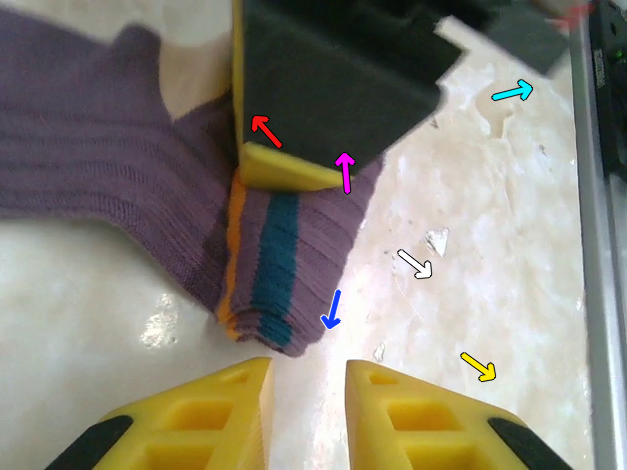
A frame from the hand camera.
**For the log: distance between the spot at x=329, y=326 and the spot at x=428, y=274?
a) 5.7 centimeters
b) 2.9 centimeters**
a

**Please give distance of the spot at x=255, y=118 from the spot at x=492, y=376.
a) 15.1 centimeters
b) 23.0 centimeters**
a

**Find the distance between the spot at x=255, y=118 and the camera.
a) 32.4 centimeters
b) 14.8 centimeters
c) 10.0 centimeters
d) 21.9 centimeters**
c

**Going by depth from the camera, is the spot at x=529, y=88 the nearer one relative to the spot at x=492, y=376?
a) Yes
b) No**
b

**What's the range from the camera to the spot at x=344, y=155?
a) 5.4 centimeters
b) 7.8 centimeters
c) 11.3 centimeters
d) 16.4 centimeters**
c

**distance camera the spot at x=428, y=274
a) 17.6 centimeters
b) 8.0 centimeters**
a

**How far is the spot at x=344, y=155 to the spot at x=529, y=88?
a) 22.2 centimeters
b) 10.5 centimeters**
a

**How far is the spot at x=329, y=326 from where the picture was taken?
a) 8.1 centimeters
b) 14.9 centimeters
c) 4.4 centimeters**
b

